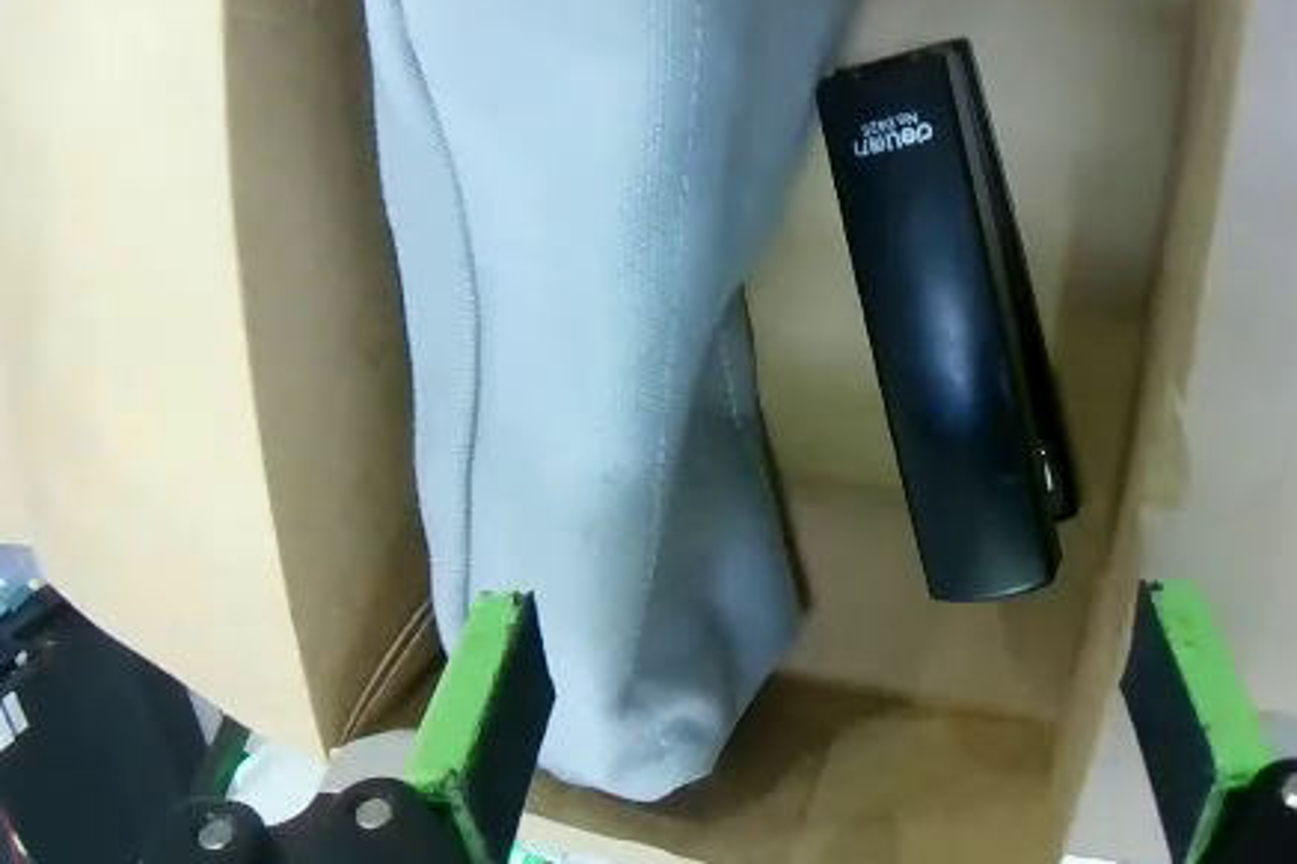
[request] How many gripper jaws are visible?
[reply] Two jaws.
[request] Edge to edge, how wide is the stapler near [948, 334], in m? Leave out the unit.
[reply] 0.038
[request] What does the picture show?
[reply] A gripper with green and black jaws is over an open cardboard box holding a light blue-grey fabric item and a black stapler.
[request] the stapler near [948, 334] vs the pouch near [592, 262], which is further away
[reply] stapler
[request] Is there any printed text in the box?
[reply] Yes, there is white lettering on the black item.
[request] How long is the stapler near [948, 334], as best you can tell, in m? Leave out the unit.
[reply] 0.122
